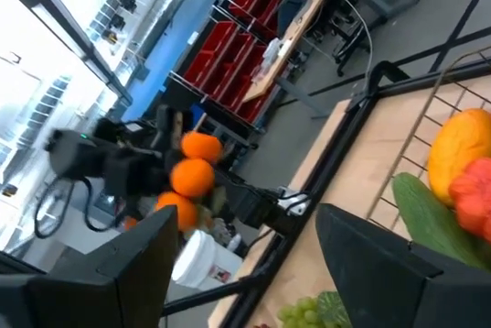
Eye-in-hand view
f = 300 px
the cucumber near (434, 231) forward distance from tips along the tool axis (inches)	5.5
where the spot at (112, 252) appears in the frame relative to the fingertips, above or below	below
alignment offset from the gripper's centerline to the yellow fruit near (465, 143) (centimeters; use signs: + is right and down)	(+24.0, +2.8)
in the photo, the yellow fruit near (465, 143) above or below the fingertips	above
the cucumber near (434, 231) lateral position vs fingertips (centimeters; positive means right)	+19.4
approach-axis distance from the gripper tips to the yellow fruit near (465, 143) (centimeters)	18.9
